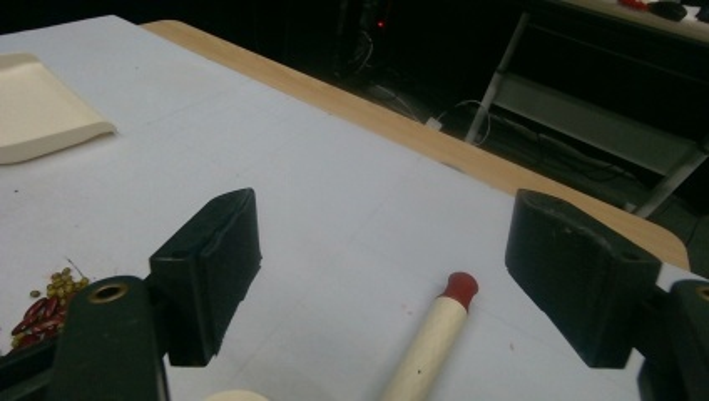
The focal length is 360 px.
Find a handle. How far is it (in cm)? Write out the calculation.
Position in the image: (430, 340)
Opposite edges: (417, 333), (448, 350)
Size in the image = √((448 - 417)² + (350 - 333)²) = 35 px
Actual size ≈ 2.1 cm
Distance = focal length · actual size / size in the image = 360 · 2.1 / 35 = 21.6 cm
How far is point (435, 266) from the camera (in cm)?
28.5
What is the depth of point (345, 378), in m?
0.21
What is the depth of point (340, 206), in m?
0.32
